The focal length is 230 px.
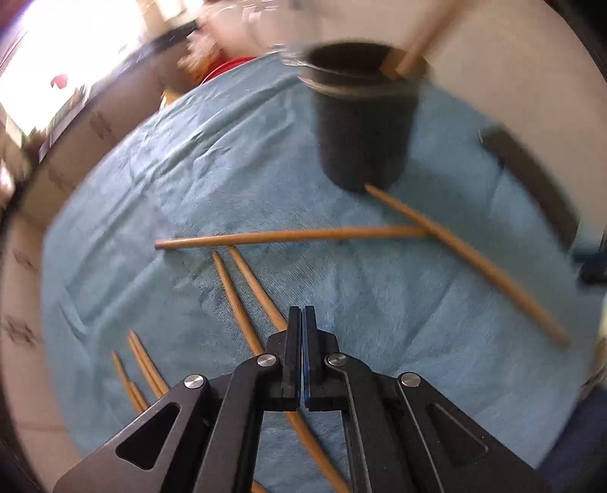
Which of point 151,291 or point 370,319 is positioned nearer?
point 370,319

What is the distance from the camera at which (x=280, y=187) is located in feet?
0.617

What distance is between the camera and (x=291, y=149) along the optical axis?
20.6cm

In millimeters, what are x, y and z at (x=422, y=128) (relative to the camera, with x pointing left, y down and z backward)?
(-129, -133, -199)

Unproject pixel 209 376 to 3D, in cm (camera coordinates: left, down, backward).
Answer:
(6.3, 8.4, -13.4)

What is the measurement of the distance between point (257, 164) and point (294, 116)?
8.1cm

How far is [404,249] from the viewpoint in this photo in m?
0.151

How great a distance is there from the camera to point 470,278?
134 mm

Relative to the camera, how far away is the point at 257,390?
0.066 meters

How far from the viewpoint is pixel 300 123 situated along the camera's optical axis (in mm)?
221

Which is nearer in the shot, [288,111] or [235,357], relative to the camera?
[235,357]

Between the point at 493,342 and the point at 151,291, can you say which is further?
the point at 151,291

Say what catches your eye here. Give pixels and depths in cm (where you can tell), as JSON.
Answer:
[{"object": "phone", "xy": [531, 182]}, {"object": "dark holder", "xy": [364, 125], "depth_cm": 11.7}, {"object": "chopstick", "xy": [428, 36]}]

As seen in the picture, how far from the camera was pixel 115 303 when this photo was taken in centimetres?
16.7

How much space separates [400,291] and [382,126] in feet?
0.337

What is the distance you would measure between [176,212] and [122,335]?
12.8cm

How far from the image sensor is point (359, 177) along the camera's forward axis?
0.161 m

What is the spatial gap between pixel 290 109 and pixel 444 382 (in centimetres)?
29.7
